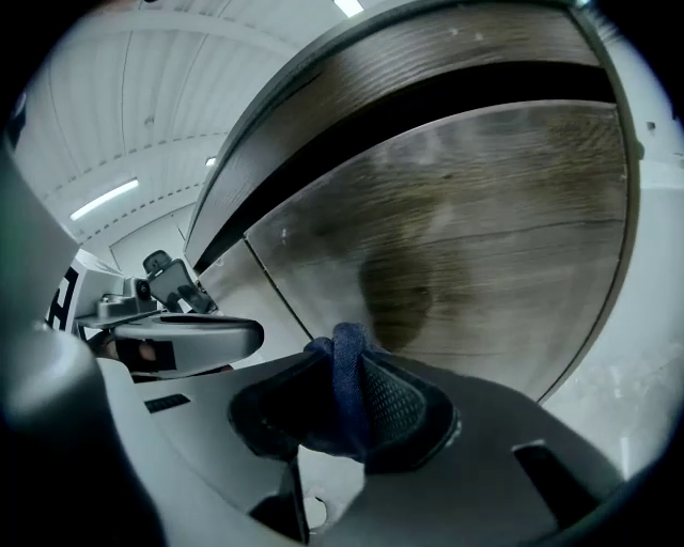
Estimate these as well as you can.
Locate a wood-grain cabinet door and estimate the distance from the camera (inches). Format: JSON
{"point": [482, 235], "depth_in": 3}
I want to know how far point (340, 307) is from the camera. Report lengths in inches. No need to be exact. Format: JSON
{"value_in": 7}
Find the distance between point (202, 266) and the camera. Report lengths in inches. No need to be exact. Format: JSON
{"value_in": 14}
